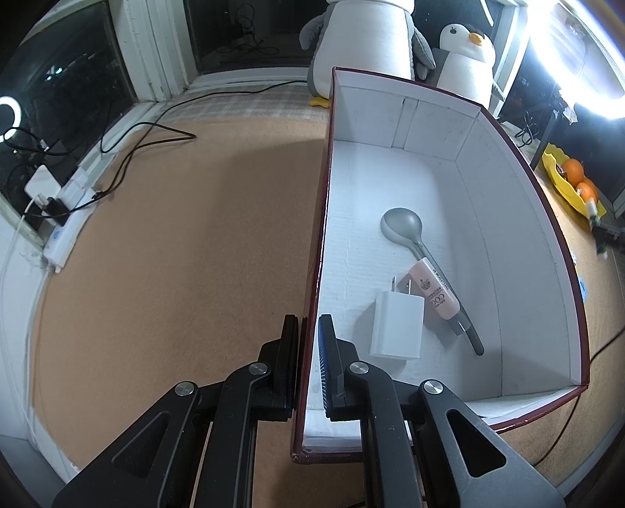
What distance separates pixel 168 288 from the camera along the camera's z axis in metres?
0.192

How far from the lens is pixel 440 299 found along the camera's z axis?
171 millimetres

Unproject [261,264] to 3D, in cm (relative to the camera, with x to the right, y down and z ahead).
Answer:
(-4.0, 0.4, 20.4)

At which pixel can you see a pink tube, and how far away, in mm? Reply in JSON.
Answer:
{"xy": [434, 291], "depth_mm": 174}

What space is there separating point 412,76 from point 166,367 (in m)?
0.501

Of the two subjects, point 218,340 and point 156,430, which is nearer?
point 156,430

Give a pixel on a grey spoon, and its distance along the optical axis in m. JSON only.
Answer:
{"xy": [414, 238], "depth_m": 0.211}

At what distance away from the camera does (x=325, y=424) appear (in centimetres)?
13.7

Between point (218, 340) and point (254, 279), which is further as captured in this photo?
point (254, 279)

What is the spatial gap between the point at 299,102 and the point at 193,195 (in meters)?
0.249

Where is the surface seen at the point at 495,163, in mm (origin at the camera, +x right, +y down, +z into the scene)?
(209, -108, 191)

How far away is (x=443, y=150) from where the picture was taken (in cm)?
26.9

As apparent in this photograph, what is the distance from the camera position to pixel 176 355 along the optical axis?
165 mm

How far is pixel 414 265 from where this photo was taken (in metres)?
0.187

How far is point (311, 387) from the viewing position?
0.157 meters

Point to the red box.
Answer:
(318,242)

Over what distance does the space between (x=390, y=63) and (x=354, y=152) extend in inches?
6.64

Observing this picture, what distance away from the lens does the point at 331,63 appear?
0.897 ft

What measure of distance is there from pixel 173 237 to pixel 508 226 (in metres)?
0.341

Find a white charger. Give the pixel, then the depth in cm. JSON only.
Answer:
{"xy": [397, 330], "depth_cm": 15.7}

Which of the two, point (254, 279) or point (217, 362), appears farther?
point (254, 279)

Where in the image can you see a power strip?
(65, 238)
